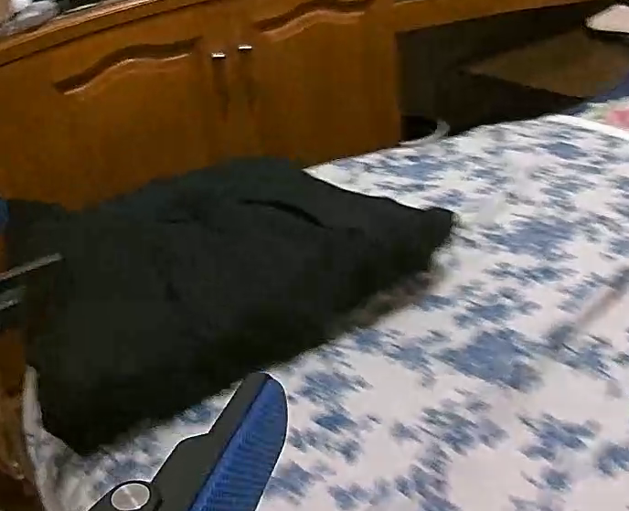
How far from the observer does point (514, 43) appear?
4.593ft

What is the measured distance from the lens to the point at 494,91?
1.180 metres

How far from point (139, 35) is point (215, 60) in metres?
0.157

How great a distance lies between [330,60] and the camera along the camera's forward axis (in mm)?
1126

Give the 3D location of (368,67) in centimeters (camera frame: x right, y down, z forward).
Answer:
(10.6, -40.1, 118.3)

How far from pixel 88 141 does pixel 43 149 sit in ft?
0.277

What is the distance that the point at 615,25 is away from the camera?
126.9 cm

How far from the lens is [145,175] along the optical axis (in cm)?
103.2

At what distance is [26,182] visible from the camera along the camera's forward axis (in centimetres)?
91.8

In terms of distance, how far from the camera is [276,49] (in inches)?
41.56

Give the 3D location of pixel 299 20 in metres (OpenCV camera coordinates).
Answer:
(-0.045, -0.449, 1.052)

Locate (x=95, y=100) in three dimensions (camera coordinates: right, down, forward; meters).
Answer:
(-0.391, -0.256, 0.923)

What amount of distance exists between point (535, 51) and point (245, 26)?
74.2cm

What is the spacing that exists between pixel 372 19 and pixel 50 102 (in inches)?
26.31

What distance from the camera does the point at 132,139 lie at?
989mm

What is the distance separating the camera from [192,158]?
1.067 meters

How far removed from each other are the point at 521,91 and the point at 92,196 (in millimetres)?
879
